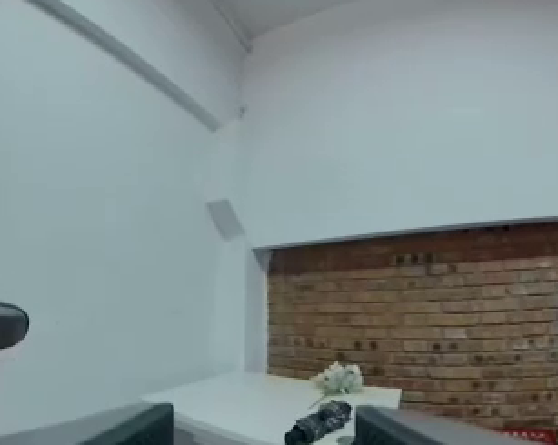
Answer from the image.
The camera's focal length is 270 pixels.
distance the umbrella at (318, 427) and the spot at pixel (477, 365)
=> Approx. 91.5 cm
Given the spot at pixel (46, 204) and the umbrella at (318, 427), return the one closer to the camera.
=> The umbrella at (318, 427)
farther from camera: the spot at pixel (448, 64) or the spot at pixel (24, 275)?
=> The spot at pixel (448, 64)
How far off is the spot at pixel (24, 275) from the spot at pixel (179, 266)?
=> Approx. 66.3 cm
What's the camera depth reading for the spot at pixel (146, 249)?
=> Approx. 106.6 cm
